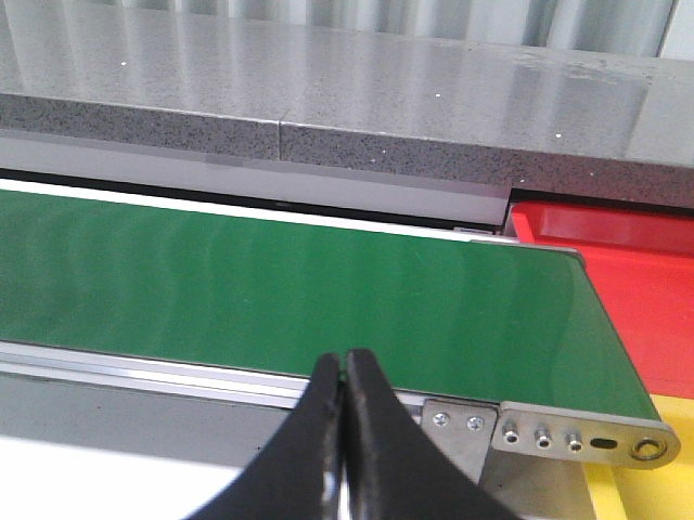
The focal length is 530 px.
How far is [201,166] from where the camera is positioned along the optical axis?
0.543 meters

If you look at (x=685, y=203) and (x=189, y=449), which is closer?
(x=189, y=449)

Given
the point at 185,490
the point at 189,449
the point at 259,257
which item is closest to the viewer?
the point at 185,490

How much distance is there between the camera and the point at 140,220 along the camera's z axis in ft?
1.222

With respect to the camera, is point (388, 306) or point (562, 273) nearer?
point (388, 306)

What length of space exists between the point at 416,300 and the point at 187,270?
139mm

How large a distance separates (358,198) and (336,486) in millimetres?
479

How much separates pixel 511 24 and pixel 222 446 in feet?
2.864

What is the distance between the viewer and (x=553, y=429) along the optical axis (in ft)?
0.797

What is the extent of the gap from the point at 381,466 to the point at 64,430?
29.4 cm

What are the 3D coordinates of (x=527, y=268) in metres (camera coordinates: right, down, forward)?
(0.120, 0.014, 0.350)

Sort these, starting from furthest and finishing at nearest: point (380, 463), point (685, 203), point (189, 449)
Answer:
point (685, 203) → point (189, 449) → point (380, 463)

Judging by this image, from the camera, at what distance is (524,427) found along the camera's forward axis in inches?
9.62

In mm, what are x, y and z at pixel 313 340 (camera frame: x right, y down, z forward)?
(-15, 48, 276)

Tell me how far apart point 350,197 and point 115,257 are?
0.262 m

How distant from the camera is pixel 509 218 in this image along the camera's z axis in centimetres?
52.4

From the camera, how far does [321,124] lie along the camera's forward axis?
50.0 cm

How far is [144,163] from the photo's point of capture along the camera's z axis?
0.551 metres

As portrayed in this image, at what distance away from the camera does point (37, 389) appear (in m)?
0.329

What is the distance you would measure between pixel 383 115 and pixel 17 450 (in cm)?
40.7

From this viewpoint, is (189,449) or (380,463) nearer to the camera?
(380,463)

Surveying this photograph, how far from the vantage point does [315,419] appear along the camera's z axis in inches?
3.34

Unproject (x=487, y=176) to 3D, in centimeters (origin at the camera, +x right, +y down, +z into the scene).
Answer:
(13.2, -6.6, 49.1)
